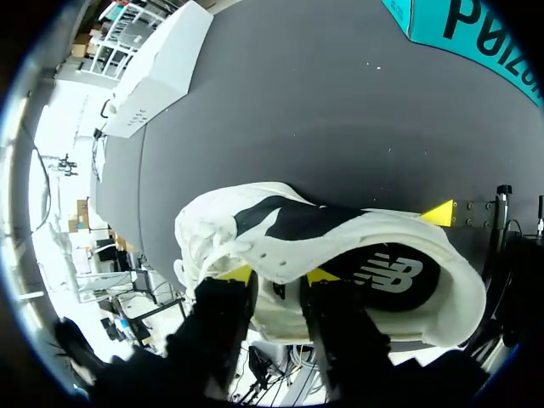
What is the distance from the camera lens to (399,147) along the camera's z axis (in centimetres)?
13.8

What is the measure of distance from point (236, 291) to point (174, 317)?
8.408ft

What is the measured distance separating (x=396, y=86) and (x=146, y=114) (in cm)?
48.4

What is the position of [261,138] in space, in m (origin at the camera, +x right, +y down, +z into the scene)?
(-0.017, -0.073, 0.202)

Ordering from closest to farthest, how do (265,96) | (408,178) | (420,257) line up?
(420,257), (408,178), (265,96)

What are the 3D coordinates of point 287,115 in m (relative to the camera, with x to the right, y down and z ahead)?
(0.013, -0.096, 0.187)

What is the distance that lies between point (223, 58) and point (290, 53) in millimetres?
134

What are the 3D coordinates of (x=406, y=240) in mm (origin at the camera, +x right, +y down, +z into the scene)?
(73, 22, 79)

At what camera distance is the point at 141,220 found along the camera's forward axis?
1.197ft

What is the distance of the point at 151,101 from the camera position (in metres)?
0.265

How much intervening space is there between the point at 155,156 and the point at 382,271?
0.432 metres

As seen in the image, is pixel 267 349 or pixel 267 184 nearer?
pixel 267 184

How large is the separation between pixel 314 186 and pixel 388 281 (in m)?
0.115

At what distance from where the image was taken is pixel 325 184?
0.172 meters

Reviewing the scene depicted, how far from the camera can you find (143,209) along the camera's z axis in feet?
1.165

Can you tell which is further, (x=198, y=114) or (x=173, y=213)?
(x=173, y=213)

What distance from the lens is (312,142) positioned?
6.95 inches

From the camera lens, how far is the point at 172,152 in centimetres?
28.6

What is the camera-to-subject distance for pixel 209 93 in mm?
244

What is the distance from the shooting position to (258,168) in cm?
20.5

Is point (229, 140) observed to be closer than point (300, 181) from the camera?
No

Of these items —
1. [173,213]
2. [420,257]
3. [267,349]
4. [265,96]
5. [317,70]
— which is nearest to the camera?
[420,257]

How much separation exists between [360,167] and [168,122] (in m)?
0.360
